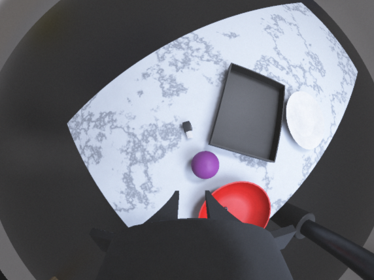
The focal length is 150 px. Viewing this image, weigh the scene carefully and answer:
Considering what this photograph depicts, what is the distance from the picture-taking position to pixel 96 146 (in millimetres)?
319

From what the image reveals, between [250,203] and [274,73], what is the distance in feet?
1.181

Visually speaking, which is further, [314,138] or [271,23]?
[271,23]

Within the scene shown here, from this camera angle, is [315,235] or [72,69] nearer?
[315,235]

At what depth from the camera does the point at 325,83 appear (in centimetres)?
33.9

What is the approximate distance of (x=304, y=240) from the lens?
0.956 metres

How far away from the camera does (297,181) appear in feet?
1.021

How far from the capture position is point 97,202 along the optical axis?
1.004 m

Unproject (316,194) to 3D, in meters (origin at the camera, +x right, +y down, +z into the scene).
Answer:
(1.302, 0.571, 1.003)

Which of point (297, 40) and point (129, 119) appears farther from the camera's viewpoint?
point (297, 40)

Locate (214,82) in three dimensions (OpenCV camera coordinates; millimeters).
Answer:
(65, -139, 333)

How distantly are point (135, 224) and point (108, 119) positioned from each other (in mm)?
265

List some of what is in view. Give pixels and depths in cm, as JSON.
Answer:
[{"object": "plug", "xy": [188, 129], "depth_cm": 30.8}, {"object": "tray", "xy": [249, 114], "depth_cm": 32.3}, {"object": "ball", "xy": [204, 164], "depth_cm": 26.0}, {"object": "plate", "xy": [304, 120], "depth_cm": 32.2}, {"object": "bowl", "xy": [243, 202], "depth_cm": 30.4}]

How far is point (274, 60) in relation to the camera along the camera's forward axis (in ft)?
1.120

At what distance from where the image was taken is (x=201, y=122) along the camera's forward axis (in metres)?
0.324

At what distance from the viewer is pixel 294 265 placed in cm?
92.4

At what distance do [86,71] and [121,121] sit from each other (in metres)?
1.307

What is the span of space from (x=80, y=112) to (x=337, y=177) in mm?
2186
